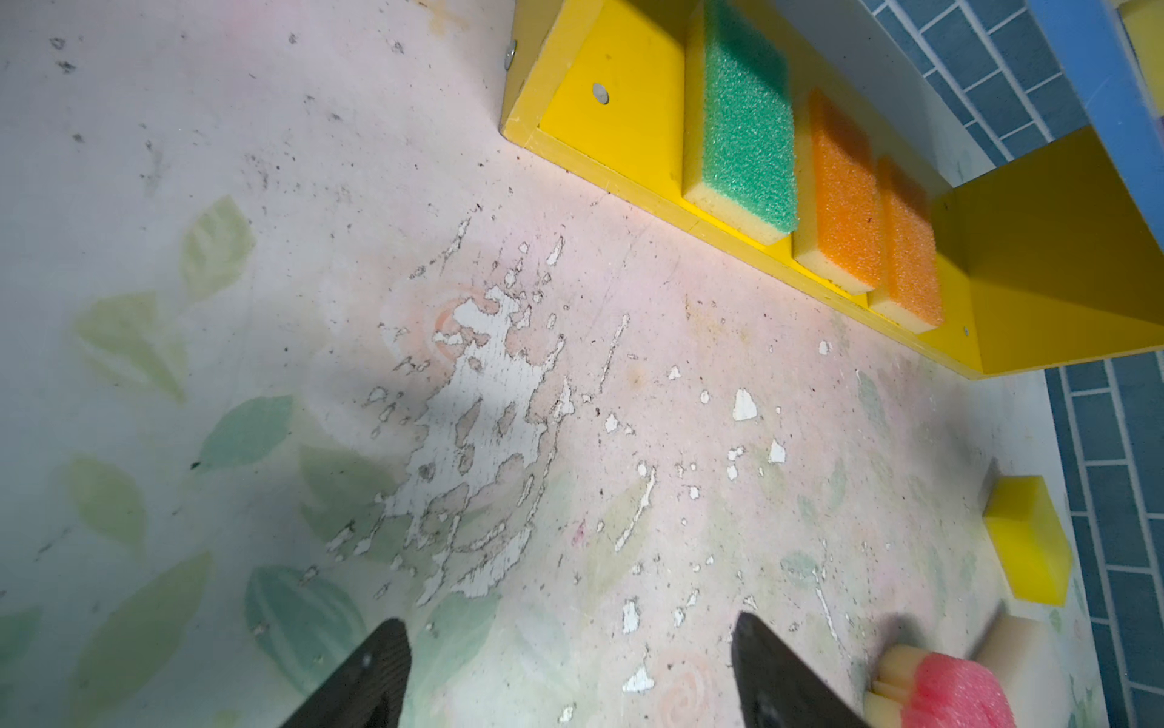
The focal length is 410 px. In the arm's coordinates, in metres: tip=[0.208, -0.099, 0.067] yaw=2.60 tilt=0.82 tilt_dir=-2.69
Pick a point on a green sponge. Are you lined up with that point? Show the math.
Green sponge: pixel (737, 117)
Going straight down, the gripper lands at: (473, 581)
Gap right in the picture ≈ 0.122 m
Gap up in the picture ≈ 0.210 m
Picture right, in the arm's axes = (cos(yaw), sin(yaw)) = (cos(2.60), sin(2.60)) = (-0.857, 0.516)
Picture up, in the arm's axes = (-sin(yaw), cos(yaw)) = (-0.516, -0.857)
Move = gap right * picture right + gap up * picture up = 0.122 * (-0.857, 0.516) + 0.210 * (-0.516, -0.857) = (-0.213, -0.117) m
Target = tip + move = (0.208, -0.099) + (-0.213, -0.117) = (-0.005, -0.216) m
Distance to move = sqrt((-0.213)^2 + (-0.117)^2) = 0.243 m
Lined up (within 0.02 m)? 0.243 >= 0.02, so no
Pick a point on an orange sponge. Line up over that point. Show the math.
Orange sponge: pixel (907, 299)
Going straight down, the gripper lands at: (473, 581)
Gap right in the picture ≈ 0.299 m
Gap up in the picture ≈ 0.152 m
Picture right, in the arm's axes = (cos(yaw), sin(yaw)) = (cos(2.60), sin(2.60)) = (-0.857, 0.516)
Picture up, in the arm's axes = (-sin(yaw), cos(yaw)) = (-0.516, -0.857)
Move = gap right * picture right + gap up * picture up = 0.299 * (-0.857, 0.516) + 0.152 * (-0.516, -0.857) = (-0.335, 0.024) m
Target = tip + move = (0.208, -0.099) + (-0.335, 0.024) = (-0.127, -0.075) m
Distance to move = sqrt((-0.335)^2 + 0.024^2) = 0.336 m
Lined up before the move (within 0.02 m)? 0.336 >= 0.02, so no
